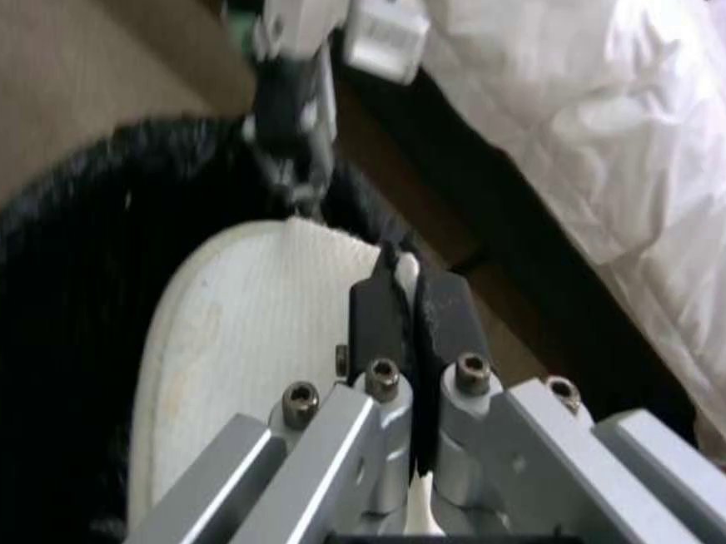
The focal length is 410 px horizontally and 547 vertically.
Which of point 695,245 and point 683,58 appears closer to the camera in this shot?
point 683,58

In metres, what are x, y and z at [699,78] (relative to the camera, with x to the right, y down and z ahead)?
(0.391, -0.169, 0.467)

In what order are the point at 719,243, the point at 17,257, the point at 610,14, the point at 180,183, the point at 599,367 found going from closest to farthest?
the point at 17,257
the point at 180,183
the point at 610,14
the point at 719,243
the point at 599,367

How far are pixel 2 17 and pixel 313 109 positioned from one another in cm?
52.9

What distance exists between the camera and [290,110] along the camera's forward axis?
0.645ft

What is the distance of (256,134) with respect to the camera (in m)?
0.199

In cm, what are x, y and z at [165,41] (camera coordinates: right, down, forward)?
(-31.3, -27.4, 63.5)

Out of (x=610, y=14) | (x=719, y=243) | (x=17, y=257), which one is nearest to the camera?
(x=17, y=257)

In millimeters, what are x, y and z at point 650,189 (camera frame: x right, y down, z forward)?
(380, -82, 530)

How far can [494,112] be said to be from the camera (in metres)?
0.525

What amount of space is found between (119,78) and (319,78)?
49.4 cm

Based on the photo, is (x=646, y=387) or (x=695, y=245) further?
(x=646, y=387)

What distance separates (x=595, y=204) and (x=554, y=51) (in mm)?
198

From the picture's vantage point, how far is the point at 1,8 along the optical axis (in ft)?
1.615

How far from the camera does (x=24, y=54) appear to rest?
0.495 metres

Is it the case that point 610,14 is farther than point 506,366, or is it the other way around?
point 506,366

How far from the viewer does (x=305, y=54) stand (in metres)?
0.198

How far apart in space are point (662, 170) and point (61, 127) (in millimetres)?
761

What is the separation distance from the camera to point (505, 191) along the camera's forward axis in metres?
0.659

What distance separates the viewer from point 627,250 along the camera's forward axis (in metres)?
0.597

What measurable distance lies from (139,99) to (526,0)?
0.520 m

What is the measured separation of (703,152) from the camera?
0.501 m

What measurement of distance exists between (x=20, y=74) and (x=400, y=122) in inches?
19.63
